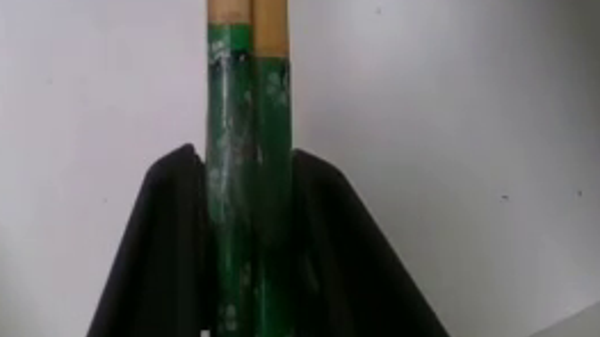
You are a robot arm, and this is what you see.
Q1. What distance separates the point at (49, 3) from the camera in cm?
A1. 21 centimetres

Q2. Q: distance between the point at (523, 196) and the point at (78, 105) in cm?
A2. 13 centimetres

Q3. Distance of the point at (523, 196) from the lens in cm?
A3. 21 centimetres

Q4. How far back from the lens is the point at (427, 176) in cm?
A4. 21 centimetres

